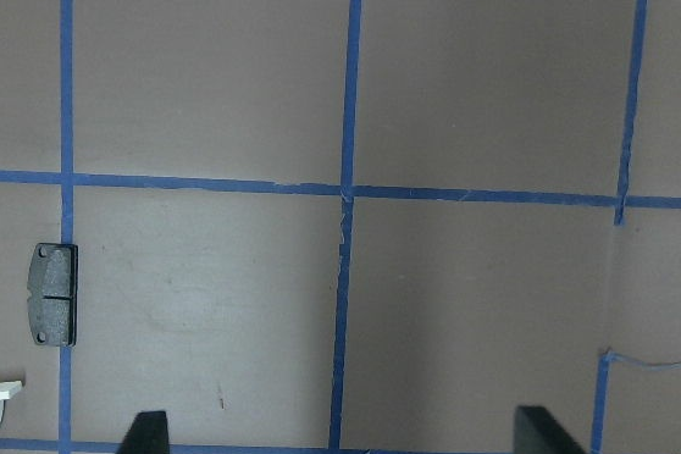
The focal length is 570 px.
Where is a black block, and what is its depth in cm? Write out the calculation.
Pixel: (54, 293)
Edge pixels: (52, 243), (52, 345)
Span in pixels = 345 - 243 = 102 px
Real span: about 9.0 cm
Distance = focal length * real span / span in pixels = 570 * 9.0 / 102 = 50.3 cm
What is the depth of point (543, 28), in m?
0.478
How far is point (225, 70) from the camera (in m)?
0.477
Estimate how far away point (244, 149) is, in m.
0.488
